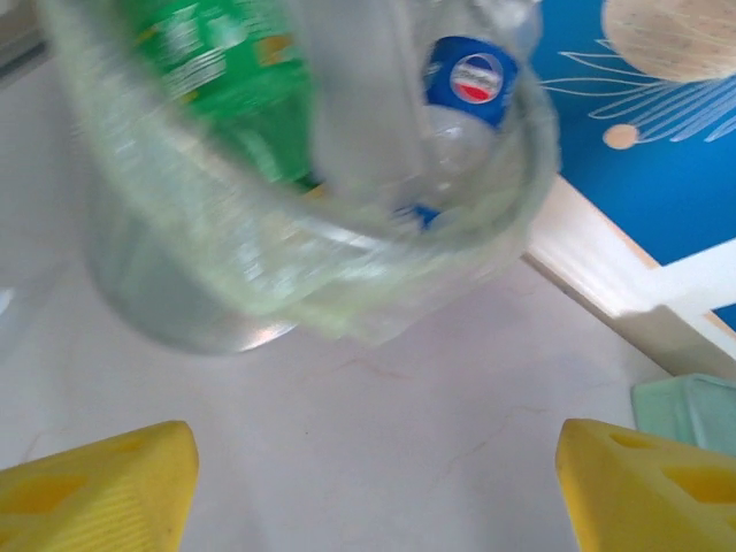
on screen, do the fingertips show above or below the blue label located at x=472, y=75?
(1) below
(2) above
1
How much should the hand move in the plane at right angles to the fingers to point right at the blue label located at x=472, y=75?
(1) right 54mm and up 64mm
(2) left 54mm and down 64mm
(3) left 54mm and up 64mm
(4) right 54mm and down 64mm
1
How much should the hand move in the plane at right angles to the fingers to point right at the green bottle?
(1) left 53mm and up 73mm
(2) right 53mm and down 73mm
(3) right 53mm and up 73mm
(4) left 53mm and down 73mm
1
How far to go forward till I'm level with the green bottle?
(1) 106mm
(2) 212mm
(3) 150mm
1
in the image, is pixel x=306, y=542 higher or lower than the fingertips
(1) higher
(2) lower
2
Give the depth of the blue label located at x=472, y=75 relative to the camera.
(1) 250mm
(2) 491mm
1
